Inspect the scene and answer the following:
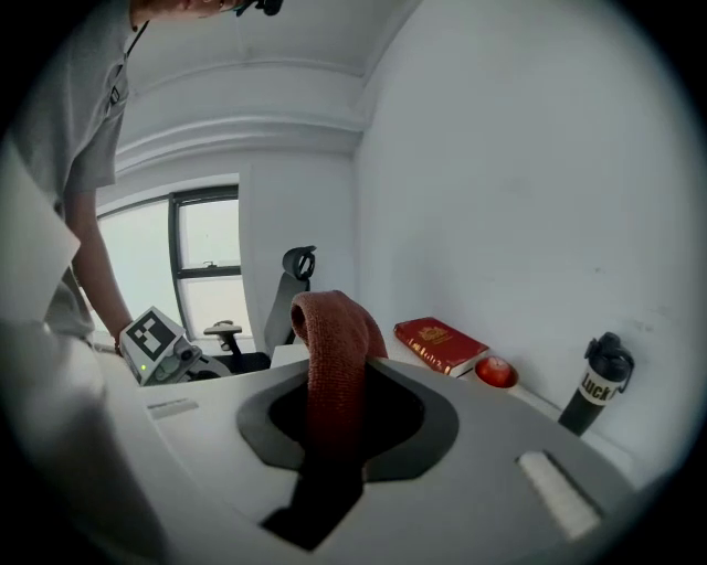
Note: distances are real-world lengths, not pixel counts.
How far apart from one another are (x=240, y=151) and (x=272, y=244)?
0.964 metres

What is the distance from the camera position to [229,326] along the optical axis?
0.929 meters

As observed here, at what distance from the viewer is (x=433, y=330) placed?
0.536 metres

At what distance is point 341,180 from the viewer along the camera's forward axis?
4.797 feet

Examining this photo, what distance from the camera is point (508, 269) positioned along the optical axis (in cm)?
33.7

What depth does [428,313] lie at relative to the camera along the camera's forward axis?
66.6cm

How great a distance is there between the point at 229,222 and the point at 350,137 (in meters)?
1.505

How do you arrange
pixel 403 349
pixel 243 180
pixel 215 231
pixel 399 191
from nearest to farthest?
pixel 403 349 < pixel 399 191 < pixel 243 180 < pixel 215 231

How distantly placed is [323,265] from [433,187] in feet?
3.872

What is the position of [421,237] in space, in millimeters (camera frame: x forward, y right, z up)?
(674, 290, 172)

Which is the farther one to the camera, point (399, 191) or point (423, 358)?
point (399, 191)

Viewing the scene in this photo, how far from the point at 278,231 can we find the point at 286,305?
3.003 feet

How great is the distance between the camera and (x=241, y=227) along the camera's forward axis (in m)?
1.301

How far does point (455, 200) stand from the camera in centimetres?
48.2

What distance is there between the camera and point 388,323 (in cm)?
103.1

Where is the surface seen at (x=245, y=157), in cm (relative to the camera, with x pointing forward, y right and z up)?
(117.7, -99.2, 111.3)

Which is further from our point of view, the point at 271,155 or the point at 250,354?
the point at 271,155
